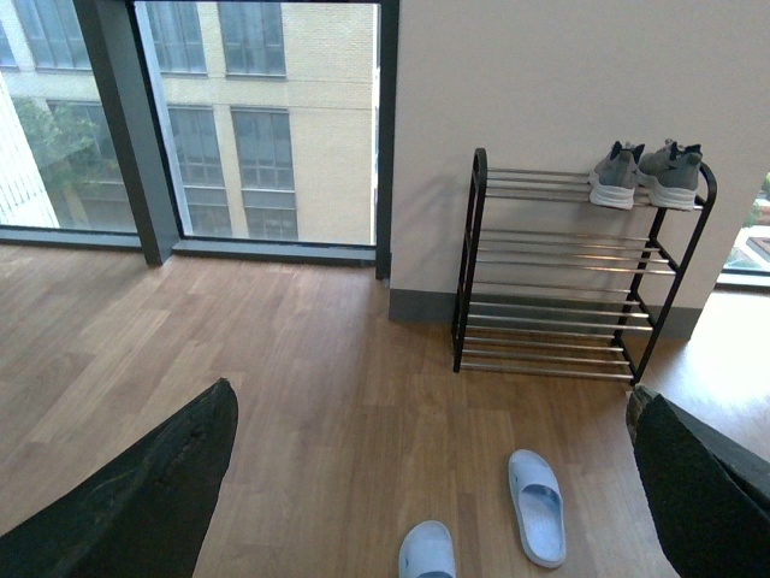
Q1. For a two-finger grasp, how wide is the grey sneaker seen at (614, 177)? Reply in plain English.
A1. It's about 8.9 centimetres across.

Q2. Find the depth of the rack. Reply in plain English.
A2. I'd say 127.3 centimetres.

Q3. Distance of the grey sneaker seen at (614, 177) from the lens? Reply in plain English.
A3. I'd estimate 94.0 centimetres.

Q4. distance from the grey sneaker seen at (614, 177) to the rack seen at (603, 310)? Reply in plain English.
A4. ~44.9 centimetres

